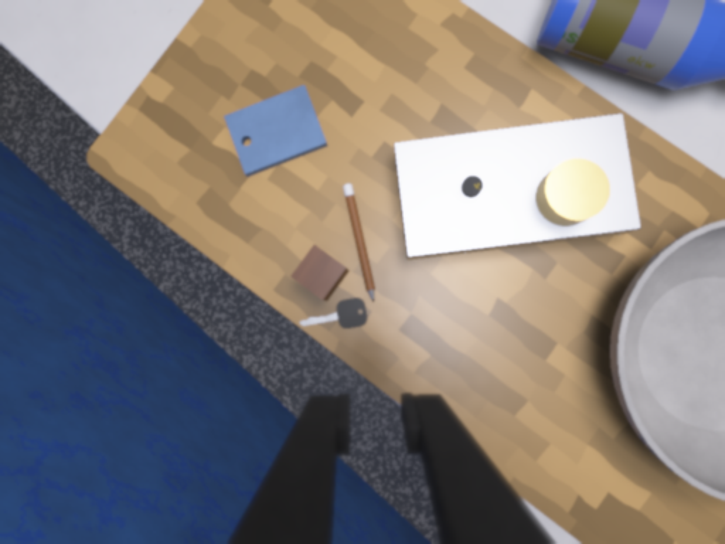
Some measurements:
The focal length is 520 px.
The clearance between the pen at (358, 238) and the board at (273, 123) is 4cm.
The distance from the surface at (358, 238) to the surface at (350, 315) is 7cm.
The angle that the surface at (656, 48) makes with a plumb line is 40 deg.
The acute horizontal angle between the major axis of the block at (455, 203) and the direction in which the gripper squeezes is 6 deg.
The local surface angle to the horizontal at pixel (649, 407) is 40 deg.
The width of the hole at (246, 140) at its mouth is 1cm.
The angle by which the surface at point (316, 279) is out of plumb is 90 deg.
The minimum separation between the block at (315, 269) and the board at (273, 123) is 8cm.
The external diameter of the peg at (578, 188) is 5cm.
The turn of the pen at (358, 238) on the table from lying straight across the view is 77 deg.
